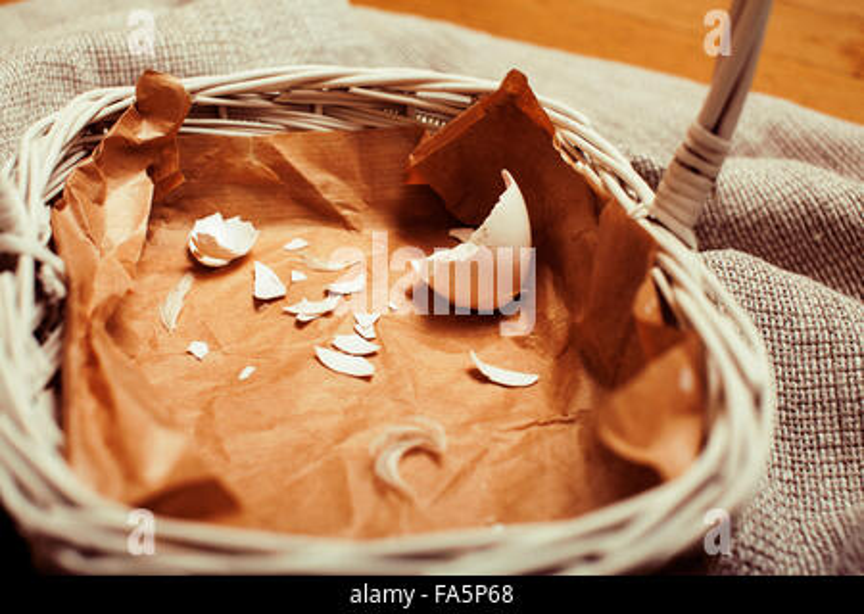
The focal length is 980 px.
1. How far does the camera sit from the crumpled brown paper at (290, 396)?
approx. 32.9 cm
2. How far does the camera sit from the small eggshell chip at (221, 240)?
approx. 36.5 cm
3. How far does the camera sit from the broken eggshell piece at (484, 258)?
approx. 34.4 cm
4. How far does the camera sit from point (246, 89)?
approx. 36.3 cm
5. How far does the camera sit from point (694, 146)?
approx. 29.4 cm
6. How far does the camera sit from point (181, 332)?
approx. 34.6 cm
